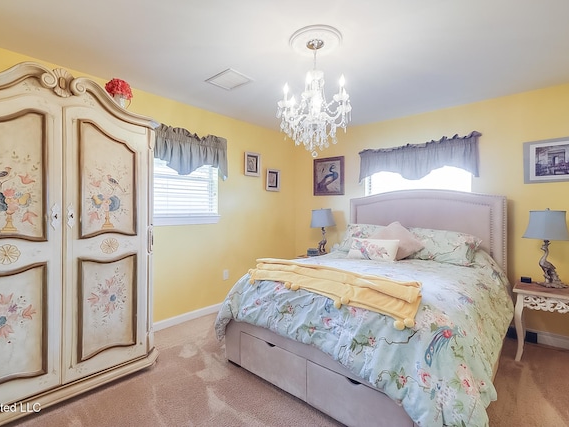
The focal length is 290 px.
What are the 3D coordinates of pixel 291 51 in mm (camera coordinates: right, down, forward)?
(48, -1153, 2093)

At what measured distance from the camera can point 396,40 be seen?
197cm

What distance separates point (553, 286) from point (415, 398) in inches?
78.4

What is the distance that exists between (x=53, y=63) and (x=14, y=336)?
1988 millimetres

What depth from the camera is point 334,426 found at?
164 cm

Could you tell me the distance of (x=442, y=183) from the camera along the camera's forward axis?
11.0ft

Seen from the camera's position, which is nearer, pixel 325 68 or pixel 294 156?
pixel 325 68

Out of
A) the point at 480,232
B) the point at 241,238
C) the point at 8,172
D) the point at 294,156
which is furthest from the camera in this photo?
the point at 294,156

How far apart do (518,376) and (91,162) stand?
3.32 metres

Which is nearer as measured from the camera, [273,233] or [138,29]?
[138,29]

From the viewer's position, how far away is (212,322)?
313cm

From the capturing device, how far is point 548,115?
276 cm

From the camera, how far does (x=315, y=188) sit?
426 cm

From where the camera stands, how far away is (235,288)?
7.38 feet

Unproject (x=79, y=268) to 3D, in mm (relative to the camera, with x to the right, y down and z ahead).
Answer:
(-1300, 348, 1812)

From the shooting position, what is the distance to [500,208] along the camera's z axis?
2.88 m

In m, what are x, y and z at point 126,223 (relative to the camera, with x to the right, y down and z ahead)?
(-1.13, 0.07, 2.05)

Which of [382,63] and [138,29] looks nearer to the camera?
[138,29]

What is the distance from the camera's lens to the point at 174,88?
269 cm

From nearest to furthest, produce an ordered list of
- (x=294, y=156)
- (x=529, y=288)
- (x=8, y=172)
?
(x=8, y=172) < (x=529, y=288) < (x=294, y=156)

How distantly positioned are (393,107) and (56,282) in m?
3.34

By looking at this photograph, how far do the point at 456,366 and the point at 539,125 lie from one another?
8.67 ft

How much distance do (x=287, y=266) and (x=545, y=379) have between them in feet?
6.52
